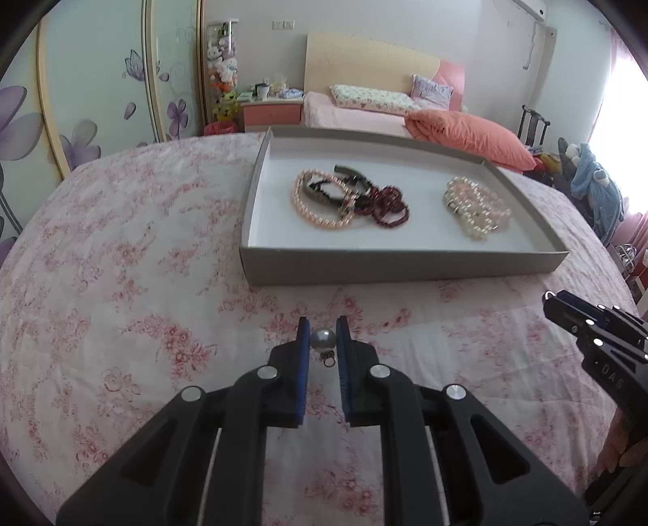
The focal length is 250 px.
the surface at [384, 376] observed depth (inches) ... 2.7
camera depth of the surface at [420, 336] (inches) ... 5.7
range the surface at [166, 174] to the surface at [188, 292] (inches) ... 7.6
